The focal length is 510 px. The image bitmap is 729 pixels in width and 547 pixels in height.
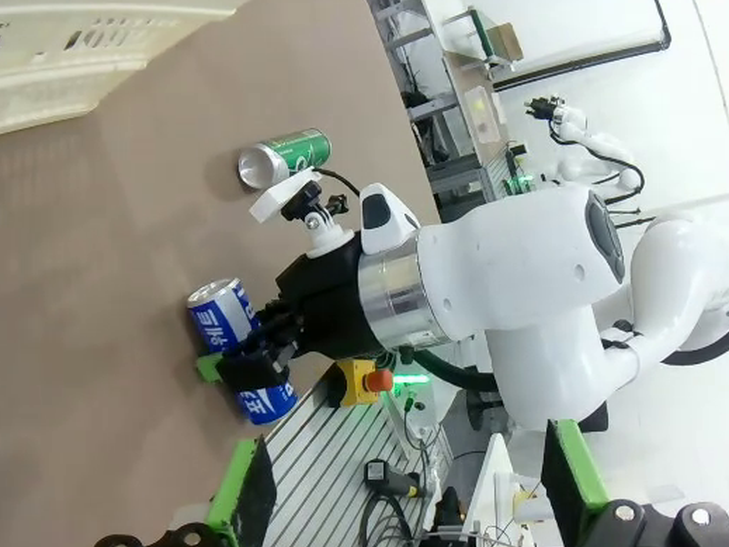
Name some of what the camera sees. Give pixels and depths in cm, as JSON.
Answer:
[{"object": "cream Shopping basket", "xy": [14, 65], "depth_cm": 21.5}, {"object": "green can", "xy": [287, 155], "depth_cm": 53.6}]

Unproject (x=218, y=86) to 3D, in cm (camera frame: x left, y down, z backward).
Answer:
(16.4, -21.1, -53.0)

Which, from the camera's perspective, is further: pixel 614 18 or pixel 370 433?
pixel 614 18

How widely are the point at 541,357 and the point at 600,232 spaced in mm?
104

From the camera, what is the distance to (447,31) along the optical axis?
2434 mm

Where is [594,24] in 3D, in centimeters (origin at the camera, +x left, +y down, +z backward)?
(-178.4, -198.5, -339.3)

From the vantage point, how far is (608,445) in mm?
3232

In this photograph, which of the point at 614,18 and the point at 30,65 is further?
the point at 614,18

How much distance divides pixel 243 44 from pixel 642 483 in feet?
10.857

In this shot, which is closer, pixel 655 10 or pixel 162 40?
pixel 162 40

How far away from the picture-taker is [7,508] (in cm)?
24.6

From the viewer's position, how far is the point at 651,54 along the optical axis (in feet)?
10.855

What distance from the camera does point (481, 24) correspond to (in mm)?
2549

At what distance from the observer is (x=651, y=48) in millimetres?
3269

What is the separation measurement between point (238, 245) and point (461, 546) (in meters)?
0.788

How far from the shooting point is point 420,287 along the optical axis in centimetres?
33.8

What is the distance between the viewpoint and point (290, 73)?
67.3 centimetres

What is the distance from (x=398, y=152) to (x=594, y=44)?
3419 mm
